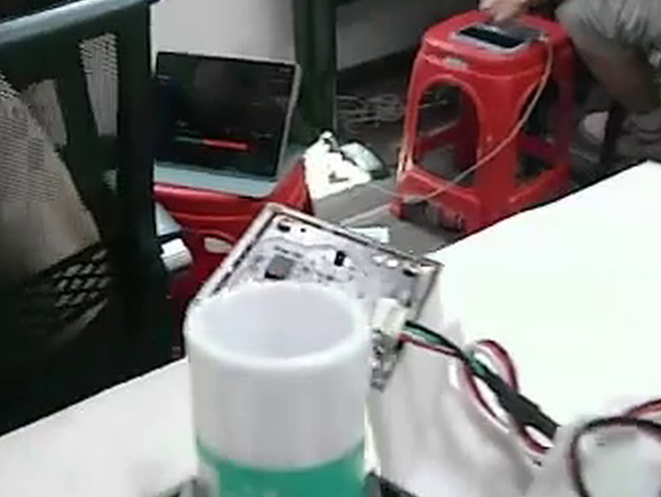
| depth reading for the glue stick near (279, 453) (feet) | 0.4 |
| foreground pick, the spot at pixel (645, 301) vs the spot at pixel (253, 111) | spot at pixel (645, 301) |
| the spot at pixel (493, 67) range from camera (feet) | 6.4 |
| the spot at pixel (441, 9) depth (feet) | 9.0 |
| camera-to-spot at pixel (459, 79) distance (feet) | 6.6 |
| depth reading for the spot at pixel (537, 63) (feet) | 6.5 |
